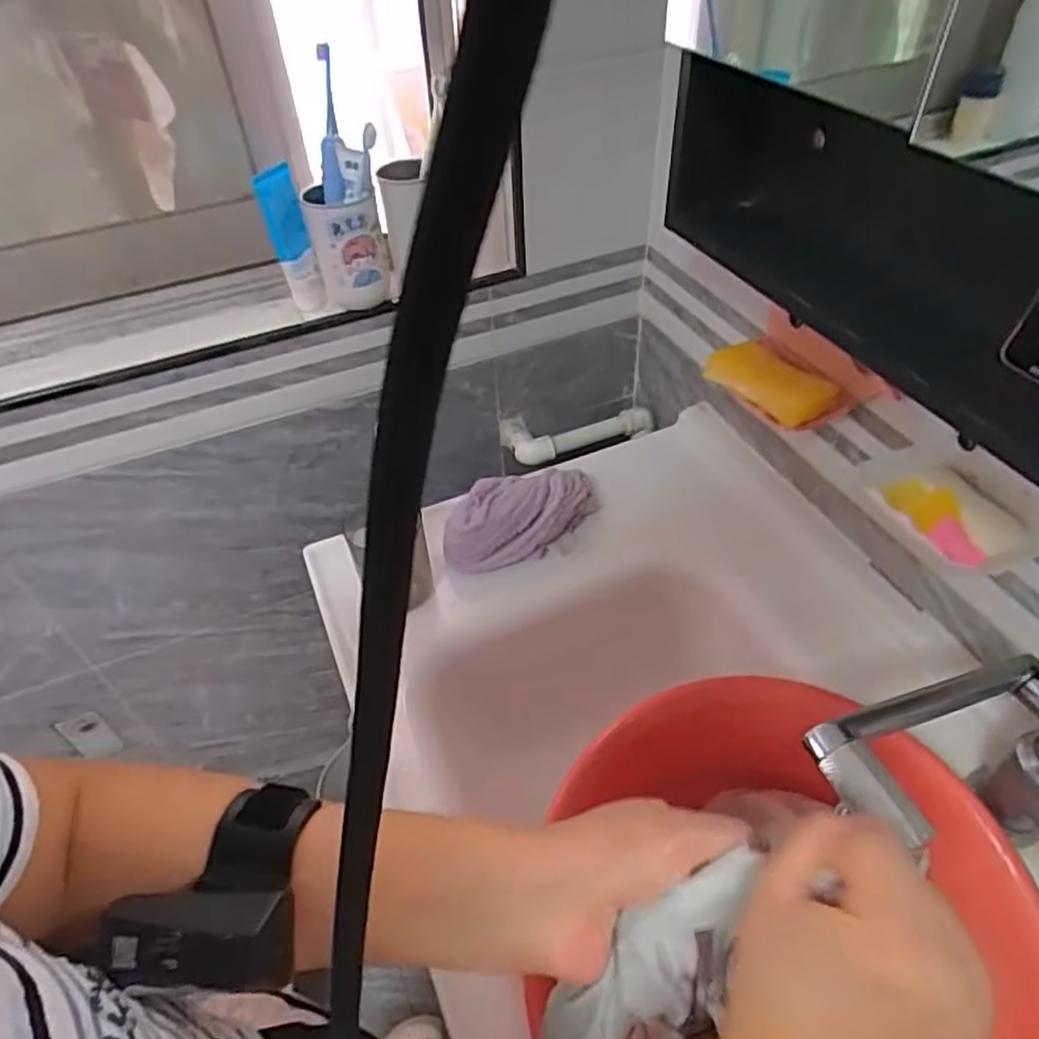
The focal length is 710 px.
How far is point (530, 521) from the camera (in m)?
0.724
